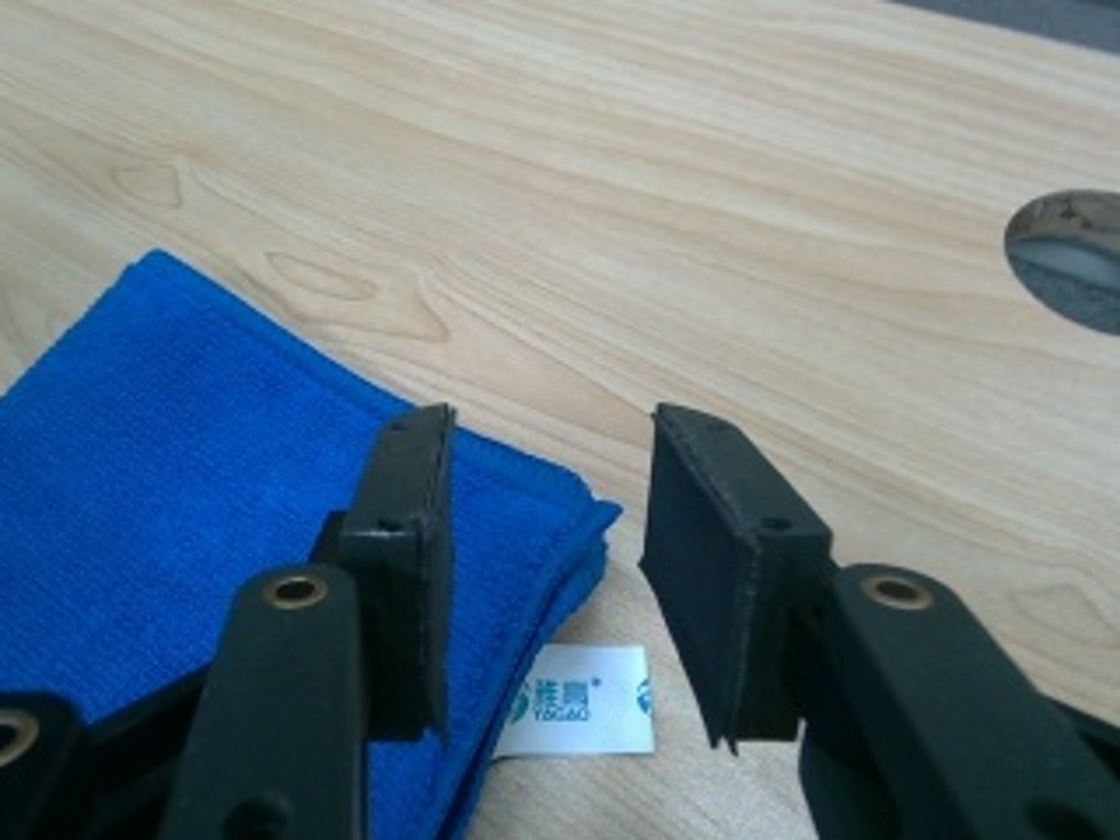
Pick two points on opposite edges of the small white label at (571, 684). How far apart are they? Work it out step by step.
Real size ~ 2.0 cm
Edges: (570, 645), (574, 753)
Apparent size = sqrt((574 - 570)**2 + (753 - 645)**2) = 108 px
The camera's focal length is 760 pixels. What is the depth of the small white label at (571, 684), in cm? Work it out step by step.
Distance from the camera = focal length * real size / apparent size = 760 * 2.0 / 108 = 14.1 cm
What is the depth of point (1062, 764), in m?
0.049
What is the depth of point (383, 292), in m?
0.205
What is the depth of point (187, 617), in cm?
15.6
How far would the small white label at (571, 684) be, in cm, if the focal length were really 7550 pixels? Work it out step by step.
Distance from the camera = focal length * real size / apparent size = 7550 * 2.0 / 108 = 139.8 cm
